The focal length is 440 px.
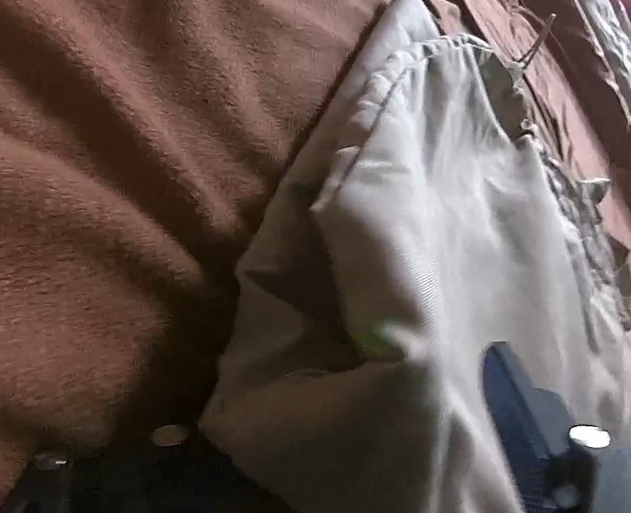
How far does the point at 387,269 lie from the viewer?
91 millimetres

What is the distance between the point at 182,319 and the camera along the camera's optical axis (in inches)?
4.11

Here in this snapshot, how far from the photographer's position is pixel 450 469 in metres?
0.083

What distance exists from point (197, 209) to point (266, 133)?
1.54 inches

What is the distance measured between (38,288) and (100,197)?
0.027m

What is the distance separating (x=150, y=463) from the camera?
0.255 feet

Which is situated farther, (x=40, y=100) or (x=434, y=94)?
(x=434, y=94)

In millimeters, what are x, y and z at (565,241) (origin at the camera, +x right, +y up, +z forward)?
(152, 7, 237)

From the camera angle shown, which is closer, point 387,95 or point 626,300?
point 387,95

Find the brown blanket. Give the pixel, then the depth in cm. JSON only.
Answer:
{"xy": [52, 98], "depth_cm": 8.9}

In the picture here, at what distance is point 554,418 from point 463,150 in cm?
14.9

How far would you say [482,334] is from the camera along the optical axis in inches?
6.34

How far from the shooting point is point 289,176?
12.5 cm

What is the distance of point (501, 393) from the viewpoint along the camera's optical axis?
8.9cm

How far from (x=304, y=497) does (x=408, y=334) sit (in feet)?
0.143

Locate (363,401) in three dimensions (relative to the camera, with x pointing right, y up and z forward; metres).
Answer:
(0.009, -0.028, 0.081)

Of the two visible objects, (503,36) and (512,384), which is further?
(503,36)

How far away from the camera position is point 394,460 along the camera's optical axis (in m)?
0.078
